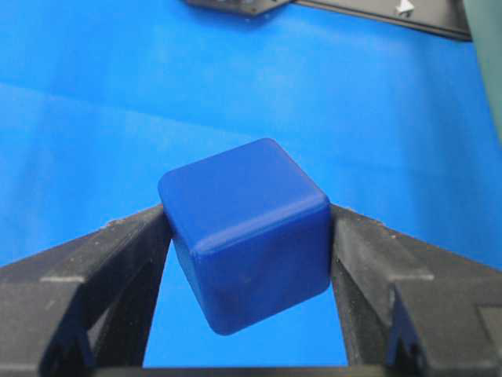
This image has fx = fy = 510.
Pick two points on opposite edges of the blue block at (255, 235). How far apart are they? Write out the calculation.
Real span ≈ 5.1 cm
Endpoints: (220, 153), (287, 308)
Span in the image = sqrt((287 - 220)^2 + (308 - 153)^2) = 169 px
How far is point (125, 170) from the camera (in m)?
0.494
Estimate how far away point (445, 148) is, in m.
0.603
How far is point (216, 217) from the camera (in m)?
0.134
